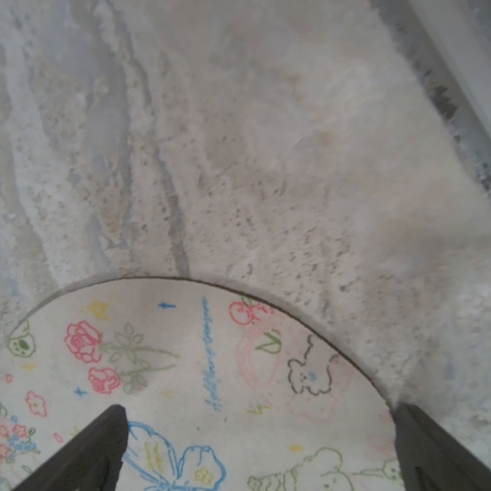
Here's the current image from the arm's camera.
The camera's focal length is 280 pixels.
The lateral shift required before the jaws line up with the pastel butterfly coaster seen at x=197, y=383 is 2.5 cm to the left.
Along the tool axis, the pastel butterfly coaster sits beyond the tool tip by 0.9 cm.
